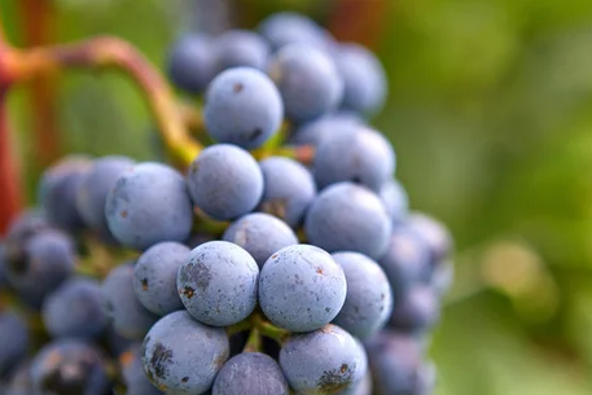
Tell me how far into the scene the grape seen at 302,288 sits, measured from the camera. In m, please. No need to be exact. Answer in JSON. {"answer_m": 0.18}
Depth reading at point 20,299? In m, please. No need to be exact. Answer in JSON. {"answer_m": 0.23}
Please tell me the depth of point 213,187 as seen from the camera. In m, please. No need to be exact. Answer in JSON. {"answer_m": 0.20}
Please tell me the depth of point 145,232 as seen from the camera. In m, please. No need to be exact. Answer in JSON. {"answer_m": 0.20}
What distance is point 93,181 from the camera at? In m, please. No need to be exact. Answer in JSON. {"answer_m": 0.22}
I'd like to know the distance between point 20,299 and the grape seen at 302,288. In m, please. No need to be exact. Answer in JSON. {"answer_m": 0.07}
